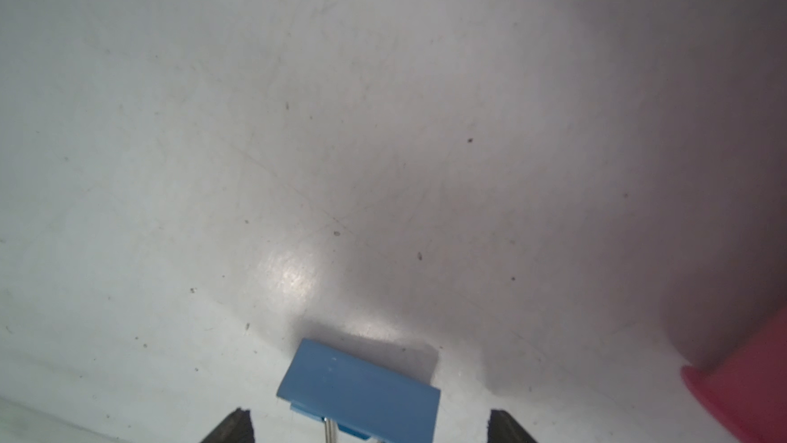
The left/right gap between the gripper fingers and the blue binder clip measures 0.3 cm left.
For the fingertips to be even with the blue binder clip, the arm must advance 0.6 cm.
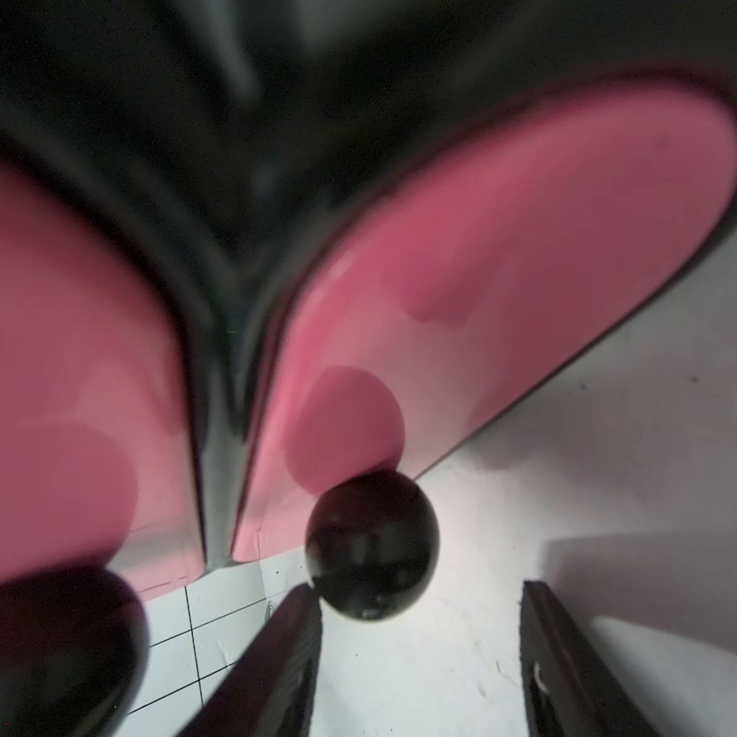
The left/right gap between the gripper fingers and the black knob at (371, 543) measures 1.1 cm left.
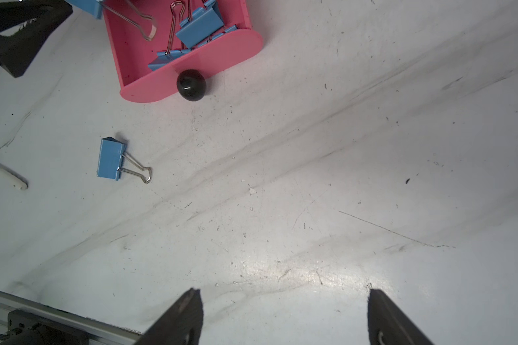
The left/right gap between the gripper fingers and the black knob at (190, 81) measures 10.2 cm left.
